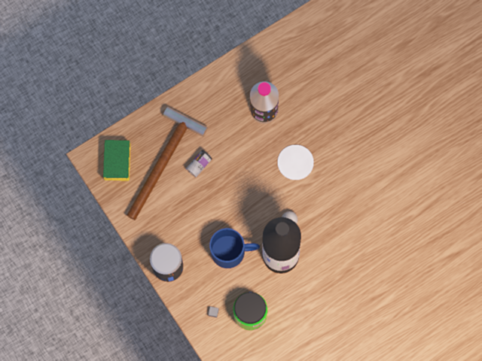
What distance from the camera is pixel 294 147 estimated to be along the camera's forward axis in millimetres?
4198

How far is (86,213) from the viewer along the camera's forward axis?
487.3 centimetres

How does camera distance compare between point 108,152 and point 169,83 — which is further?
point 169,83

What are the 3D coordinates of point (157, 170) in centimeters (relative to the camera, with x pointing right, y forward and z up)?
(-20.3, 416.6, 2.5)

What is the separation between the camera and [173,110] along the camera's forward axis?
165.56 inches

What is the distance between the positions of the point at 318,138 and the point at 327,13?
0.320m

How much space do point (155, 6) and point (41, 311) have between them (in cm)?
94.9

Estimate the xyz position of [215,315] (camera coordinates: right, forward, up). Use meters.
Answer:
(-0.062, 4.086, -0.320)

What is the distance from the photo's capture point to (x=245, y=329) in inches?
160.72

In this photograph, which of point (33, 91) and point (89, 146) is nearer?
point (89, 146)

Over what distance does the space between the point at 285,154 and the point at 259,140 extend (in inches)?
2.86

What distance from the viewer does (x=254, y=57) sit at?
425.7 centimetres

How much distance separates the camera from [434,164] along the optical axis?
4.188 m

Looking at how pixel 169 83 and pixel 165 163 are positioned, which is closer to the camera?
pixel 165 163

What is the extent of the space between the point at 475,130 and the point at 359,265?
441 mm

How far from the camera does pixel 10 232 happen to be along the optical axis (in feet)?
15.954

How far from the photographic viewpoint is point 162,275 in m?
4.048
